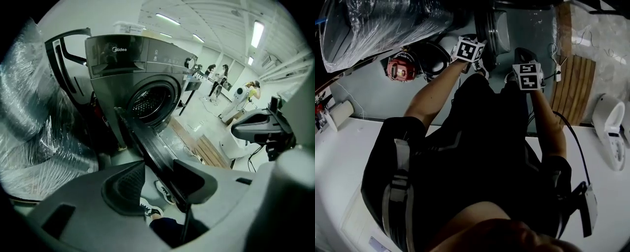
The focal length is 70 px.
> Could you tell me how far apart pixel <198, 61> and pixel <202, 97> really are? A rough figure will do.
Approximately 145 inches
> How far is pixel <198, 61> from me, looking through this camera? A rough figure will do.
Approximately 151 inches
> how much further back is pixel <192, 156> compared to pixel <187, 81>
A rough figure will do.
Approximately 15 inches
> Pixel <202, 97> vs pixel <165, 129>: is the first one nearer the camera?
No
